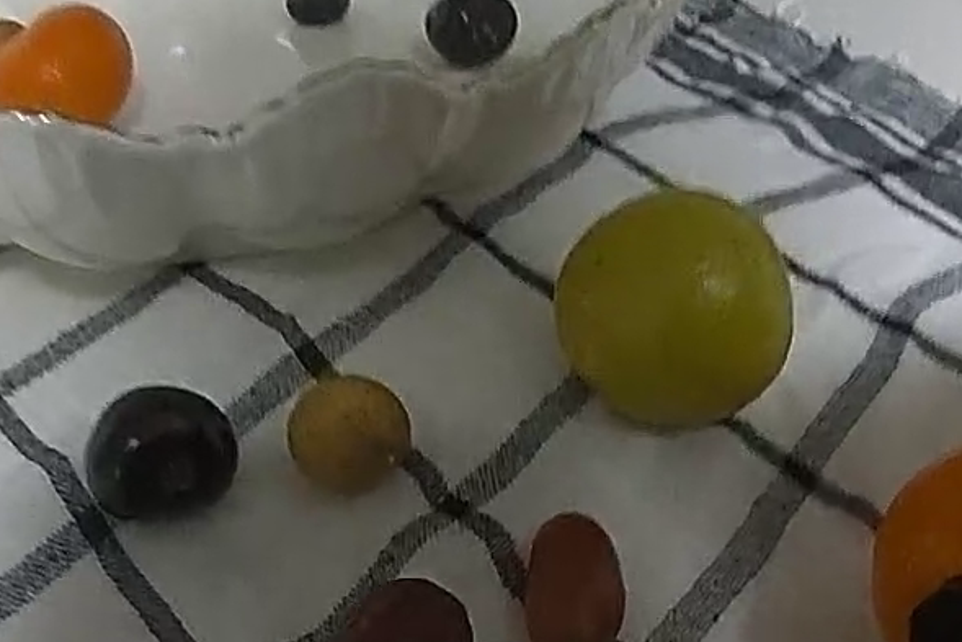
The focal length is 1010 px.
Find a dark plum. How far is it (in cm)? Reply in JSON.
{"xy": [160, 451], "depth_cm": 18.2}
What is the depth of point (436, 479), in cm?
19.9
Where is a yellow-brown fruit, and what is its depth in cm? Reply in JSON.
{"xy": [348, 432], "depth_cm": 18.8}
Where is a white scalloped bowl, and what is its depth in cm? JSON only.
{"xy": [234, 162], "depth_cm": 18.4}
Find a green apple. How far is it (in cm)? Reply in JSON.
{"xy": [670, 309], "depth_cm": 18.1}
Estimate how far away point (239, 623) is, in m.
0.177
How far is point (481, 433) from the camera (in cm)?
20.8
